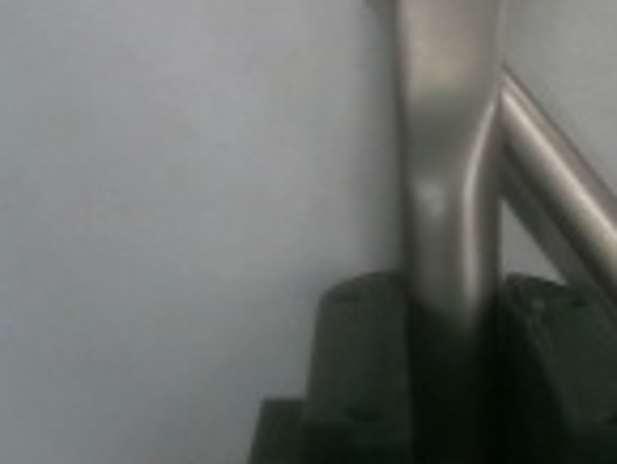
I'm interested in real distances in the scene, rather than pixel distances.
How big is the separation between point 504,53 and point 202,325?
0.047m

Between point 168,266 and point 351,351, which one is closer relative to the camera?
point 351,351

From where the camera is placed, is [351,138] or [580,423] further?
[351,138]

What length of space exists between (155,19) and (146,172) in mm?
17

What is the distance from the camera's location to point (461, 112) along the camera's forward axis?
9.0cm

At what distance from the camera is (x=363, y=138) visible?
10.8cm

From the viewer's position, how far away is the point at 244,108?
108 millimetres

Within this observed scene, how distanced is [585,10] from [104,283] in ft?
0.210

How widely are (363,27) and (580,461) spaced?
0.188 ft

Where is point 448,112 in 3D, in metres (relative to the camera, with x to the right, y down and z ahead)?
(0.014, -0.011, 0.090)

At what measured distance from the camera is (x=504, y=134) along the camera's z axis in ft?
0.301

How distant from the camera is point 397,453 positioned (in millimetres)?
66

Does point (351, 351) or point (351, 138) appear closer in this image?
point (351, 351)

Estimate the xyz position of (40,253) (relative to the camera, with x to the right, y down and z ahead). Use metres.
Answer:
(-0.031, 0.003, 0.110)

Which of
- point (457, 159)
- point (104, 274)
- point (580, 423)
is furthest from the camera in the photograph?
point (104, 274)

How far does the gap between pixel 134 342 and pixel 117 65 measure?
32mm

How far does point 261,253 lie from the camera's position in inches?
4.31

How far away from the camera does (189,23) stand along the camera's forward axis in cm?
10.7

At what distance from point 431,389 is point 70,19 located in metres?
0.058

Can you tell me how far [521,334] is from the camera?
82mm

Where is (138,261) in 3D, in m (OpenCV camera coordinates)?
(-0.020, 0.004, 0.110)

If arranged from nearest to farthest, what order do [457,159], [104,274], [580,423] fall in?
[580,423], [457,159], [104,274]

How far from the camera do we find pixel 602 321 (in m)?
0.083
